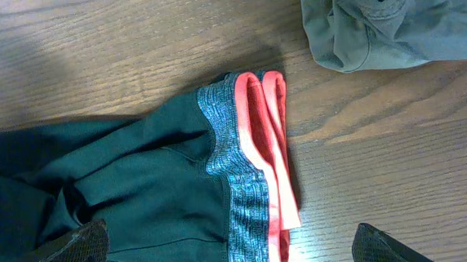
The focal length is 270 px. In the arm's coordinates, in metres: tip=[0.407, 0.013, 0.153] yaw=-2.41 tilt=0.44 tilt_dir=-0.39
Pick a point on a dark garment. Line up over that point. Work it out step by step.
Dark garment: at (368, 33)
Spot straight below the gripper: (262, 183)
Gap right in the image ≈ 0.078 m
Gap up in the image ≈ 0.117 m
Image right, in the arm's axes = (cos(yaw), sin(yaw)) = (cos(-2.41), sin(-2.41)) = (-0.744, -0.668)
Image up, in the arm's axes = (-sin(yaw), cos(yaw)) = (0.668, -0.744)
Move = gap right × image right + gap up × image up = 0.078 × (-0.744, -0.668) + 0.117 × (0.668, -0.744) = (0.020, -0.139) m
Goal = tip + move = (0.407, 0.013) + (0.020, -0.139) = (0.427, -0.126) m
Distance to move = √(0.020² + (-0.139)²) = 0.140 m
Lined up to begin with (within 0.02 m)? 0.140 ≥ 0.02, so no
